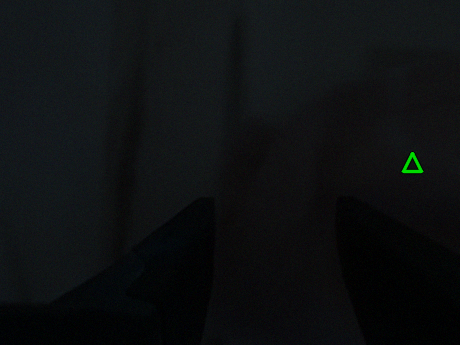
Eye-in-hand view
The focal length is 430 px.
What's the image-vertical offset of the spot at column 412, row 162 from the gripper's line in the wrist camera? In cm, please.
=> The spot at column 412, row 162 is 0.3 centimetres up.
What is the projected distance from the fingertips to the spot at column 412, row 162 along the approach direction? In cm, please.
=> The spot at column 412, row 162: 3.3 centimetres.
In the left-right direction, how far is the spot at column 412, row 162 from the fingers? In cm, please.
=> It comes to 4.6 centimetres right.
